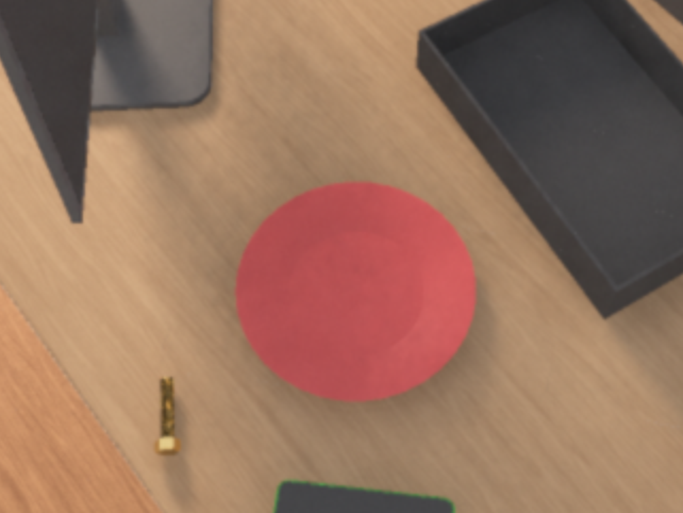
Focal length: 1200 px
[request] Please report the distance between the lens and the plate located at (x=356, y=290). No need to be exact.
[reply] 1058 mm
[request] Please report the distance between the lens and the bolt located at (x=167, y=420). No need to be exact.
[reply] 999 mm
[request] Please report the distance between the lens and the spot at pixel (x=624, y=9). No need to be exact.
[reply] 1136 mm
[request] Please report the distance between the lens and the spot at pixel (x=550, y=15). No need to be exact.
[reply] 1191 mm
[request] Please report the distance between the lens and the spot at pixel (x=526, y=56). No need to be exact.
[reply] 1169 mm
[request] Please report the distance between the lens and the spot at pixel (x=490, y=109). No need to be exact.
[reply] 1142 mm
[request] What's the depth to the spot at pixel (x=203, y=71)? No need to be exact.
[reply] 1158 mm
[request] Can you estimate how far the plate located at (x=356, y=290) is from the bolt located at (x=167, y=420)? No need to be exact.
[reply] 196 mm
